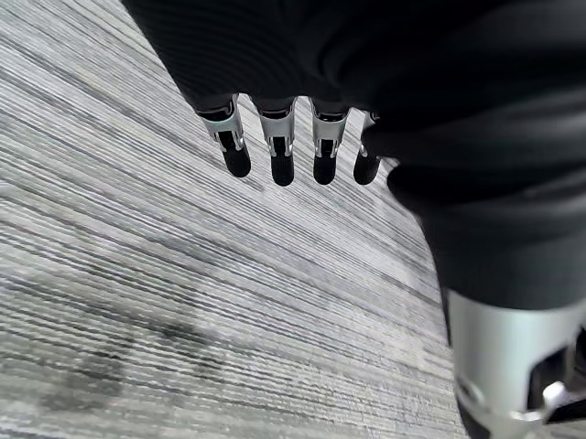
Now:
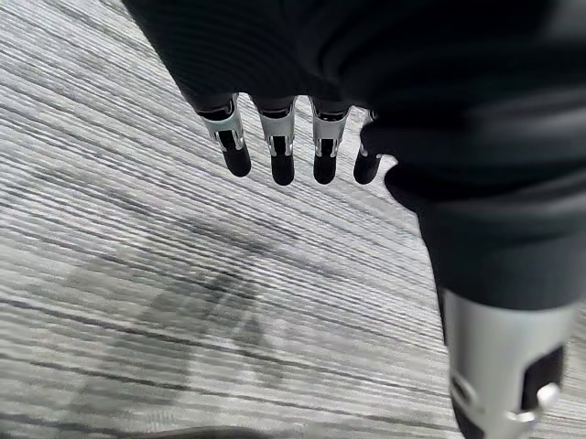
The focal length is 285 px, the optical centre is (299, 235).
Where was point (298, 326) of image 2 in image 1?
[196, 411]
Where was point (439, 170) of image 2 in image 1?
on the gripper
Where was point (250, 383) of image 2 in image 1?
out of view
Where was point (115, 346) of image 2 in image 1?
out of view
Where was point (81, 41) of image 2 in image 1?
out of view
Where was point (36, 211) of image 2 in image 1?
out of view
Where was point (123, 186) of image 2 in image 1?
[8, 262]
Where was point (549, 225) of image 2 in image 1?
on the gripper
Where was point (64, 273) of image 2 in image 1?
out of view
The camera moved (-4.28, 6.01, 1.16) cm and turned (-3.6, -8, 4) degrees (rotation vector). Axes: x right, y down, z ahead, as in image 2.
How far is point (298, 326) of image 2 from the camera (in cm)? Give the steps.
Same point in image 1: (196, 411)
Lens distortion: small
Corrected for the turn = (196, 411) rotated by (3.6, 8, -4) degrees = (253, 386)
Disparity in y = 386 - 326 = 60 px
Pixels from centre = 386 - 235 = 151 px
Depth = (focal length × move down - pixels from centre × move ahead) / disparity = (285 × 6.01 - 151 × 1.16) / 60 = (1712.85 - 175.16) / 60 = 1537.69 / 60 = 25.6 cm
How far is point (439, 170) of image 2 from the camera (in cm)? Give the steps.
Same point in image 1: it moves with the camera, so can't triangulate
Estimated depth ≈ 5.5 cm
